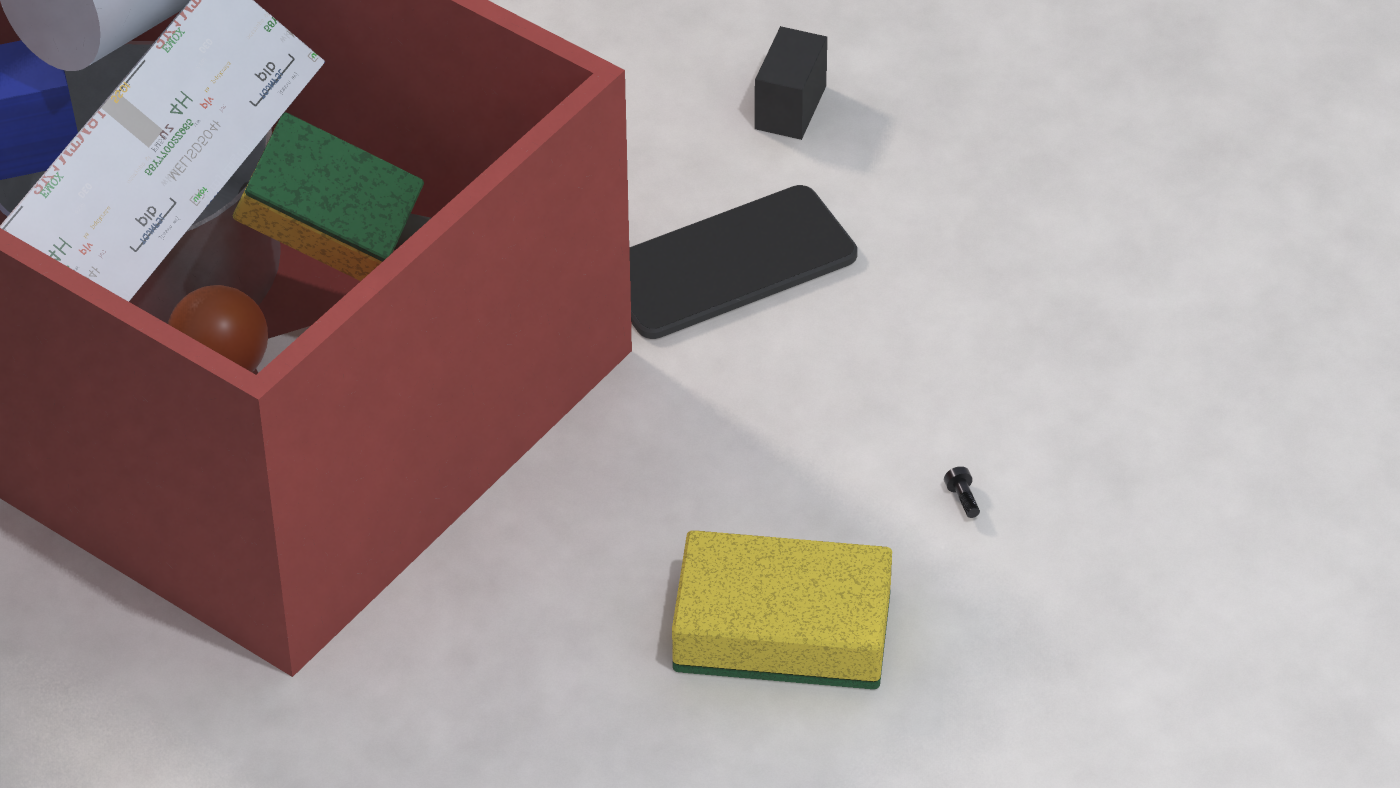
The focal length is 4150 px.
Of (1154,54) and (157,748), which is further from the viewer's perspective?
(1154,54)

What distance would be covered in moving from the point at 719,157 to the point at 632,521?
29.4 cm

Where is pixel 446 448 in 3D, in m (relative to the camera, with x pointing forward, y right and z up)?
(2.258, -0.138, -0.030)

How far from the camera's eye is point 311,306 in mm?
2414

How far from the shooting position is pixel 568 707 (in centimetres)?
221.5

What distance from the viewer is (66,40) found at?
7.430 feet

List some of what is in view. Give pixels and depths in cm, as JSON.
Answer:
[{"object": "sponge", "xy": [328, 198], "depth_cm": 225.5}]

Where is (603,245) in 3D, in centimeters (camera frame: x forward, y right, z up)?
(230.3, -5.4, 8.2)

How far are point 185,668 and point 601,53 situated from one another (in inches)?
20.97

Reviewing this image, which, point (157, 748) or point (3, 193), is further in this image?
point (3, 193)

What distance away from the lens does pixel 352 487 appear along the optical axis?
219.0 centimetres

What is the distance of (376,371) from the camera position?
2.15 m

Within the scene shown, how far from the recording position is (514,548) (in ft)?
7.52

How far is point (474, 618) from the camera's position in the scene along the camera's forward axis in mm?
2257

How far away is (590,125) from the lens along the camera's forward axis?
2.23 meters

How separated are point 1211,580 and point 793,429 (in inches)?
9.99

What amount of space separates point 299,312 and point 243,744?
31.5 cm

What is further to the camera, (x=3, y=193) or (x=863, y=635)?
(x=3, y=193)
